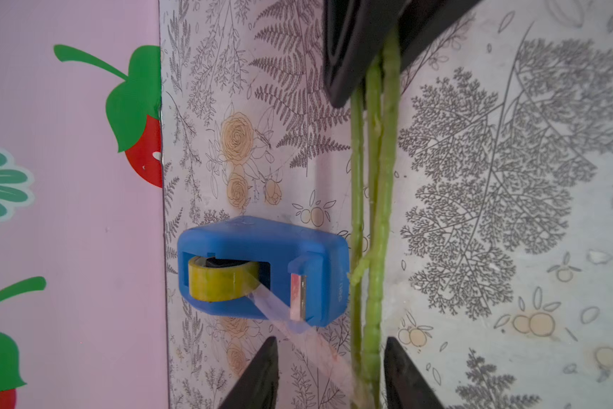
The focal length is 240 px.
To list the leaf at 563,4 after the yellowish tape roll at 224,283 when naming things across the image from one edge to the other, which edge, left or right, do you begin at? left
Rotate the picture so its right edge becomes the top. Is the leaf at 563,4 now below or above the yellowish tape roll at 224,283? above
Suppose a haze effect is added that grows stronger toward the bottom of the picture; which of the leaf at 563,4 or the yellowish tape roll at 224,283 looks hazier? the yellowish tape roll
